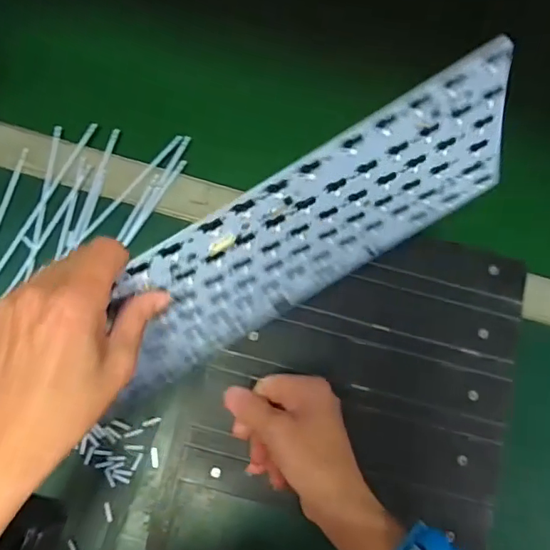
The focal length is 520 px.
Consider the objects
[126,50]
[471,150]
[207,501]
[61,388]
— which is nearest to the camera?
[61,388]

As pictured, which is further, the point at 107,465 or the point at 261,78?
the point at 261,78

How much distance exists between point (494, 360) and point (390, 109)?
0.270 m

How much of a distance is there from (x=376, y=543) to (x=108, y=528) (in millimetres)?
232

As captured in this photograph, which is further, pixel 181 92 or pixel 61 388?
pixel 181 92

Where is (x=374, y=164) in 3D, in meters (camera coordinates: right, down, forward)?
(0.053, -0.059, 0.278)

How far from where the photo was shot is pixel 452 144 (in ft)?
0.964

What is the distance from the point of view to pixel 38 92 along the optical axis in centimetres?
58.7

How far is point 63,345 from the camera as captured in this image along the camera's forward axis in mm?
225

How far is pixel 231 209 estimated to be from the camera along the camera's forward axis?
25.9 centimetres

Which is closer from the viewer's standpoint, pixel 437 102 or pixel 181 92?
pixel 437 102

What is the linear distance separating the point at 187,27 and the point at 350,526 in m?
0.667

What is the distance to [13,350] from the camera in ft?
0.748

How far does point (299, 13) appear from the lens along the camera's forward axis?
0.758 metres

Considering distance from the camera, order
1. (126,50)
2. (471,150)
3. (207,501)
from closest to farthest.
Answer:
(471,150) → (207,501) → (126,50)

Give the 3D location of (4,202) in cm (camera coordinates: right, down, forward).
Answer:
(-24.1, -6.5, 46.2)

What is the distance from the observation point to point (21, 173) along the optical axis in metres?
0.471

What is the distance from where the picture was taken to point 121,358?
0.819 feet

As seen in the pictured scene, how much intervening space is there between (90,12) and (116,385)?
21.90 inches

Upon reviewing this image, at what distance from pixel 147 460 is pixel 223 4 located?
2.010 feet

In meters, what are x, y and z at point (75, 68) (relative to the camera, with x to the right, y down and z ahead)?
(-0.241, -0.250, 0.626)

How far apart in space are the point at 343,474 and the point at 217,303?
0.122 m

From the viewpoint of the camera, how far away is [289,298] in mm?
344
